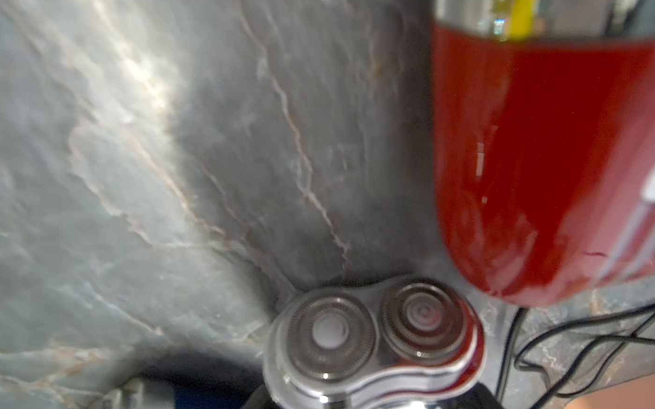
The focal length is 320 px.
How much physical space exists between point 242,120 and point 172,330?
6.5 centimetres

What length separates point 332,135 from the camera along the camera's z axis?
0.066 meters

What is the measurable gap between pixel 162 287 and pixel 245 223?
2.9 cm

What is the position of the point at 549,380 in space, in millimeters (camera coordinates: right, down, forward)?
(126, 94, 162)

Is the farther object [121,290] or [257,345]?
[257,345]

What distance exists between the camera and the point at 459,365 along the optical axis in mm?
72

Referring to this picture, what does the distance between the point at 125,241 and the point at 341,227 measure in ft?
0.159

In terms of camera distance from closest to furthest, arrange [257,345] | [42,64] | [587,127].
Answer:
[587,127] → [42,64] → [257,345]

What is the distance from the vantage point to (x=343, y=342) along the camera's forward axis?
7.6 cm

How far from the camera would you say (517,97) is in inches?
1.39

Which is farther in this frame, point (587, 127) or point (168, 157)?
point (168, 157)

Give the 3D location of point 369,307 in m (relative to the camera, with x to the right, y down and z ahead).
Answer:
(0.011, 0.026, 0.081)

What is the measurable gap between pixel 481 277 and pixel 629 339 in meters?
0.154

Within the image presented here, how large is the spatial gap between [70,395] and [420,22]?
0.460 ft

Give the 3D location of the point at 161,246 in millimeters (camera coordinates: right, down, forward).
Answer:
(-38, 9, 78)

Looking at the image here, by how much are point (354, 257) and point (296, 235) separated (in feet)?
0.059

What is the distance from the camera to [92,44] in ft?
0.177

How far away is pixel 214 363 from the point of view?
108 millimetres

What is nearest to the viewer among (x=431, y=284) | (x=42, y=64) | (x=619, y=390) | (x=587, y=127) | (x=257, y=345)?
(x=587, y=127)

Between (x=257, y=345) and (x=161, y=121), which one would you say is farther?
(x=257, y=345)

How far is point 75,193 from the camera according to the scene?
6.8 cm

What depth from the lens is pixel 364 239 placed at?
0.084 meters

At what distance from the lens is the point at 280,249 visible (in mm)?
82
